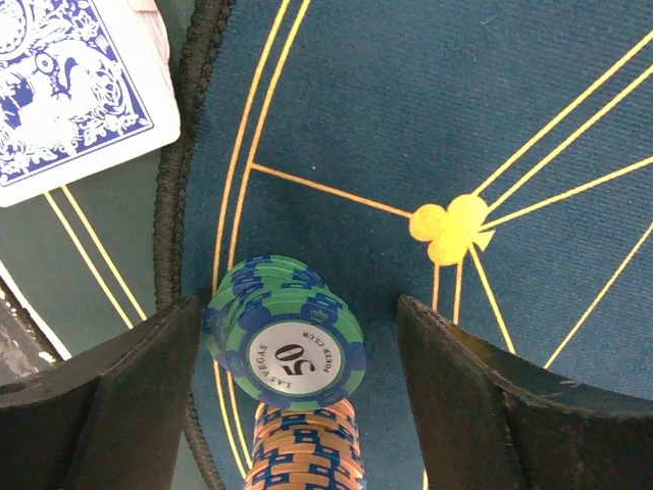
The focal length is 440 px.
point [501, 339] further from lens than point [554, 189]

Yes.

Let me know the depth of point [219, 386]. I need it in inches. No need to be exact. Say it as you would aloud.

Seven inches.

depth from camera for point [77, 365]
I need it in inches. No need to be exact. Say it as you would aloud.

Three inches.

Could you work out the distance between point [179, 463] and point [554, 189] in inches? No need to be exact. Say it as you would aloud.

Seven inches.

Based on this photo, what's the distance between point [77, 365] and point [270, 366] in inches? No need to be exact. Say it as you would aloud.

Two inches.

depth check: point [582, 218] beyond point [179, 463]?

No.

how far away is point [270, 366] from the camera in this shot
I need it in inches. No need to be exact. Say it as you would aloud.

Five inches.

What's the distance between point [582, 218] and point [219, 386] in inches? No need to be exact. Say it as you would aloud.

Five inches.

